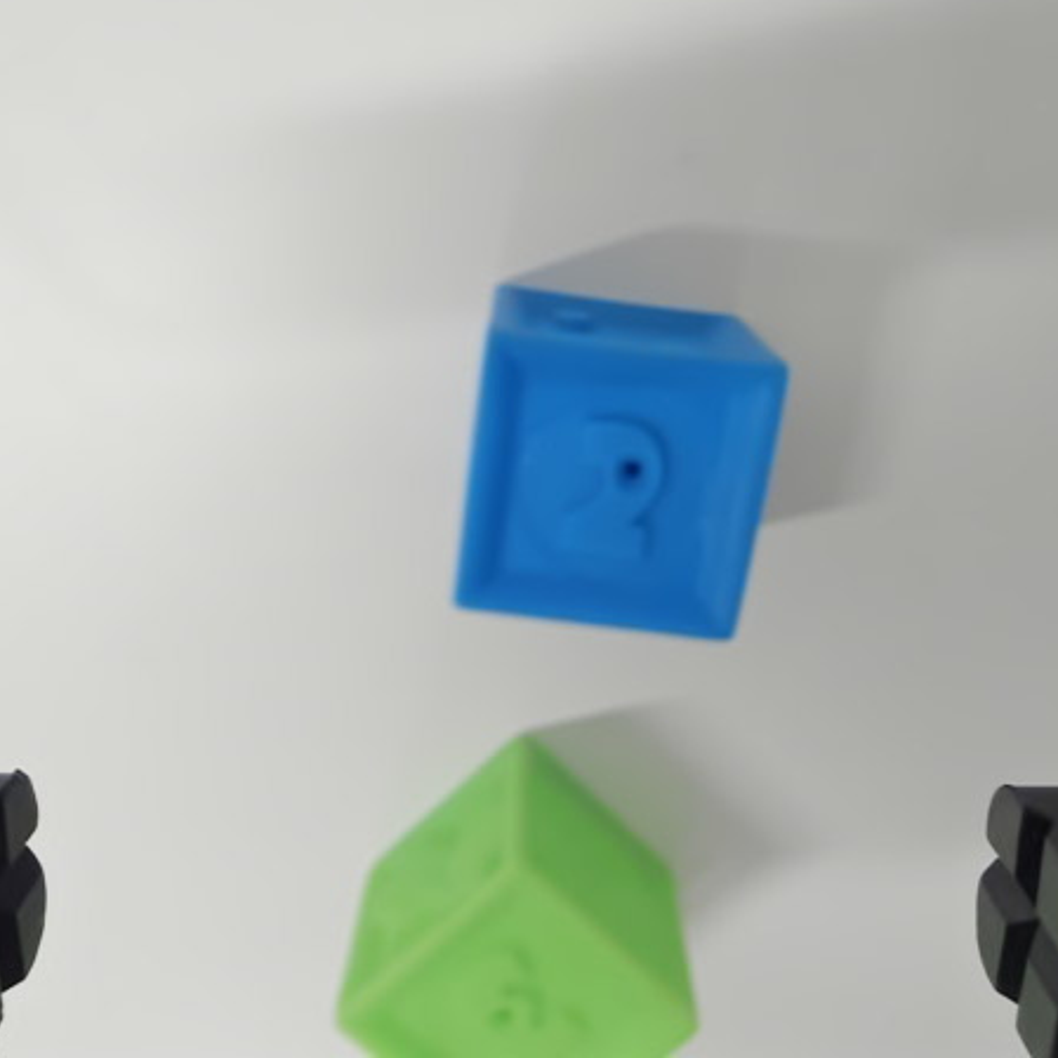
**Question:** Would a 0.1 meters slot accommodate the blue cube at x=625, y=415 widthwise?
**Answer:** Yes

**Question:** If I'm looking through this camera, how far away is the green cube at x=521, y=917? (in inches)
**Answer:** 9.6 inches

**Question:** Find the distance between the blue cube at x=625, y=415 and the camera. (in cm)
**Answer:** 21.4 centimeters

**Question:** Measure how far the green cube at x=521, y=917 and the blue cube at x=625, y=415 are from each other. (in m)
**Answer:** 0.107 meters

